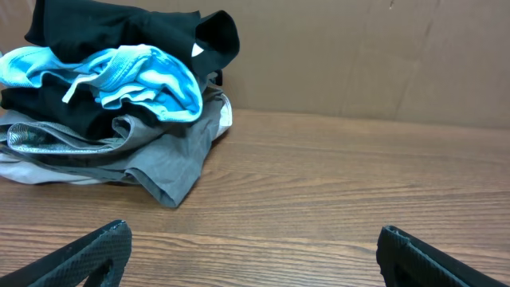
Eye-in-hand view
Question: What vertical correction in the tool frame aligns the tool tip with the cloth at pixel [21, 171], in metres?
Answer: The gripper should go 0.100 metres down.

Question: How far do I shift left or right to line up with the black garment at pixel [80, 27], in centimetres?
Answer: Best guess: 18.8 centimetres left.

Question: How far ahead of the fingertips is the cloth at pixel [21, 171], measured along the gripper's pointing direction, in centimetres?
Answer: Still 20.2 centimetres.

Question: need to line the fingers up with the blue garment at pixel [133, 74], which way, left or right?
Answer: Should be left.

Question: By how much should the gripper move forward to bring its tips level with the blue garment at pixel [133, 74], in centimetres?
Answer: I'd say 21.4 centimetres.

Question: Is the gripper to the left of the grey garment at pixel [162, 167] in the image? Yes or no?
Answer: no

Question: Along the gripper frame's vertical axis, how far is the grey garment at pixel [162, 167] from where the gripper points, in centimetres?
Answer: Move 8.9 centimetres down.

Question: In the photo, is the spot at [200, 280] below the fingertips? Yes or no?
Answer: Yes.

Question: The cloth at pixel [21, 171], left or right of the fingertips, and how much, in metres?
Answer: I'd say 0.293 metres left.

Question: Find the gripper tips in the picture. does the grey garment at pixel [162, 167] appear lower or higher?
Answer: The grey garment at pixel [162, 167] is higher in the picture.

